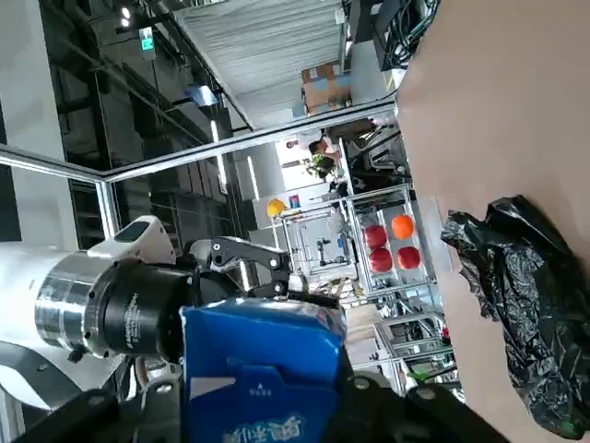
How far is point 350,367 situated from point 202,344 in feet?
0.167

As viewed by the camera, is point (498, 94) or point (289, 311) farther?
point (498, 94)

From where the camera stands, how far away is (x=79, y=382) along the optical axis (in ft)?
0.775

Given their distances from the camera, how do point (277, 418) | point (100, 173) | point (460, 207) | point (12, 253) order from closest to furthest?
1. point (277, 418)
2. point (12, 253)
3. point (460, 207)
4. point (100, 173)

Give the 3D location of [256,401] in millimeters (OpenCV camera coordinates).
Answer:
(-13, 57, 115)

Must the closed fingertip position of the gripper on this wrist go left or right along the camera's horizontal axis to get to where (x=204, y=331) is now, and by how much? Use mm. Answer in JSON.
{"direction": "left", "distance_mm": 23}

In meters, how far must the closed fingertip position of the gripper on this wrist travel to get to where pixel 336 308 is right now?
0.067

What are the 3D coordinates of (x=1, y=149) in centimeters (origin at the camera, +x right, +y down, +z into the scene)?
(-84.8, -21.3, 101.9)

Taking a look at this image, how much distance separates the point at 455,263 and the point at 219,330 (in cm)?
100.6

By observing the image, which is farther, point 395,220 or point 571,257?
point 395,220

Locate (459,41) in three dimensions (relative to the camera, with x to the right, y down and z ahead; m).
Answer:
(0.323, -0.358, 0.701)

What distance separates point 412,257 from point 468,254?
31.6cm

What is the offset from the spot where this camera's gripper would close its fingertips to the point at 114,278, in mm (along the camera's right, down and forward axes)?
(-107, -19, 70)

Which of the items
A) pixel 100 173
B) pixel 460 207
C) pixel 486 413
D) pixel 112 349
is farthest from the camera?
pixel 100 173

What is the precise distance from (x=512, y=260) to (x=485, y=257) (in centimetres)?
10.0

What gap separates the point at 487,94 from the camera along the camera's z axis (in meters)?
0.639

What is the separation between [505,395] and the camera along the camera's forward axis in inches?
33.36

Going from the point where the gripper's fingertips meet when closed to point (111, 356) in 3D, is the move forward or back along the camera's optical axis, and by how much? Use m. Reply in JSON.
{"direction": "forward", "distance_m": 0.072}

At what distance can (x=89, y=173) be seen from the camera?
1304mm

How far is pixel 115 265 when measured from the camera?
235 mm

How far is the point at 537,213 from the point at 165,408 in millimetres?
625

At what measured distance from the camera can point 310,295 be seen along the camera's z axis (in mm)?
239

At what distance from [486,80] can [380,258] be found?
2.042ft

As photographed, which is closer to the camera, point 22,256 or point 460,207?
point 22,256

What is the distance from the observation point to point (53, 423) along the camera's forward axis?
0.092 meters

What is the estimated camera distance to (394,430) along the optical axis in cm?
9.3

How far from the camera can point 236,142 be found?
1.279 m
